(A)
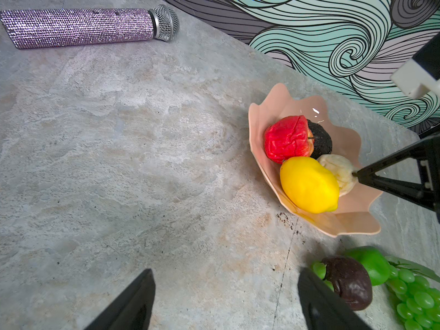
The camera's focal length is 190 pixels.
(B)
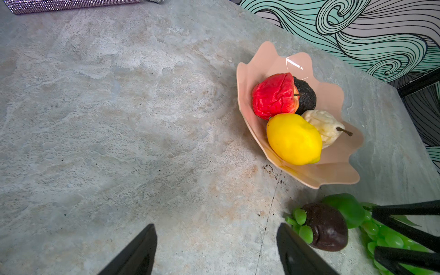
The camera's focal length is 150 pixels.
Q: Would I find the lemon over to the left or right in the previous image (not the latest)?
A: Right.
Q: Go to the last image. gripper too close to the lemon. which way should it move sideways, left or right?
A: Left.
